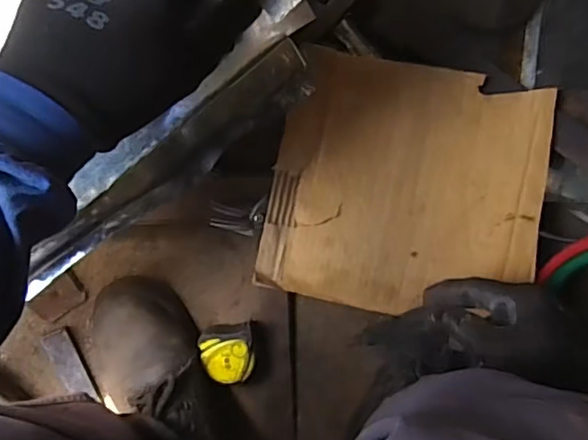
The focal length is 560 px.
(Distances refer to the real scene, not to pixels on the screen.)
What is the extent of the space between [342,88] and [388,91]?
49 millimetres

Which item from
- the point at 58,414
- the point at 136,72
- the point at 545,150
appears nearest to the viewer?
the point at 136,72

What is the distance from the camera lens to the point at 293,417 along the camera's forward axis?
2.213 feet

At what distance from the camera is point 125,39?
27.8cm

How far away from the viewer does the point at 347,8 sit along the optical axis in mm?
597

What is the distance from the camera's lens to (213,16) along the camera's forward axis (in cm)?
32.8

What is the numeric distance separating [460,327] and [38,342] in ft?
1.732

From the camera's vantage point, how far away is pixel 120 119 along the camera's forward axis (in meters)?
0.295

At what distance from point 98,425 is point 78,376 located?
0.757 ft

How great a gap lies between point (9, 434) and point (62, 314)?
30.8cm

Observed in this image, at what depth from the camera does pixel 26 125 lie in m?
0.258

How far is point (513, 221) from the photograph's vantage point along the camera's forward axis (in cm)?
58.0

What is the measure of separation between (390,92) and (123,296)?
0.364m

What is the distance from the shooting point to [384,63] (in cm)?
59.1

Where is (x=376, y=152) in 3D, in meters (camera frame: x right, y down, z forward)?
(0.088, -0.072, 0.592)

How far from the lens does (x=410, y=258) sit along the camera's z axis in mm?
587

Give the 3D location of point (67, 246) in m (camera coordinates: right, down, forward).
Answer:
(-0.202, 0.023, 0.496)

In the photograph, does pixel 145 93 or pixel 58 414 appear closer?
pixel 145 93

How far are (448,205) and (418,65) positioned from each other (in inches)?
5.97

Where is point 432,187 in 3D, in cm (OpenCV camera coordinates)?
(14.6, -3.4, 58.4)

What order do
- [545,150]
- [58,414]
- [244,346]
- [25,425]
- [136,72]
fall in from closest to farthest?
1. [136,72]
2. [25,425]
3. [58,414]
4. [545,150]
5. [244,346]

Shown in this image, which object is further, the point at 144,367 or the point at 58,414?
the point at 144,367
